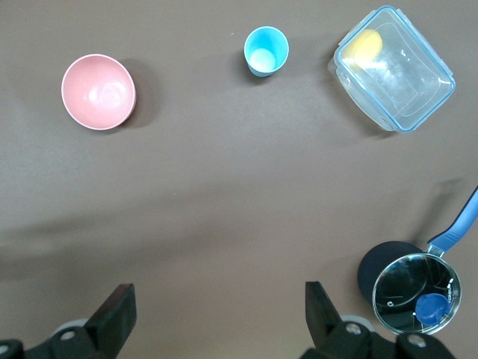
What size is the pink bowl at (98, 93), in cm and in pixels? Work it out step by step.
Physical size ≈ 13.5 cm
Edge pixels: (72, 117), (123, 67)
Apparent size = √((123 − 72)² + (117 − 67)²) = 71 px
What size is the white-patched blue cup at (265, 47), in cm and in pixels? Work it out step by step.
Physical size ≈ 8.4 cm
Edge pixels: (259, 27), (273, 71)
Apparent size = √((273 − 259)² + (71 − 27)²) = 46 px
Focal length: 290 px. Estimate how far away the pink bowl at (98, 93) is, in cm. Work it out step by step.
Distance = focal length × physical size ÷ apparent size = 290 × 13.5 ÷ 71 = 55.1 cm
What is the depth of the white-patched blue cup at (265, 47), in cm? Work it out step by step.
Distance = focal length × physical size ÷ apparent size = 290 × 8.4 ÷ 46 = 53.0 cm
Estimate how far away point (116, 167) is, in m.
0.595
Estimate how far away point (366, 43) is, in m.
0.519
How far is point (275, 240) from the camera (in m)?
0.620
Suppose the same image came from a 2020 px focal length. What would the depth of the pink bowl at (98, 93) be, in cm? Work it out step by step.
Distance = focal length × physical size ÷ apparent size = 2020 × 13.5 ÷ 71 = 384.1 cm
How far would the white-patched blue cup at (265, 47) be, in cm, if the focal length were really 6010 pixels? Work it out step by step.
Distance = focal length × physical size ÷ apparent size = 6010 × 8.4 ÷ 46 = 1097.5 cm
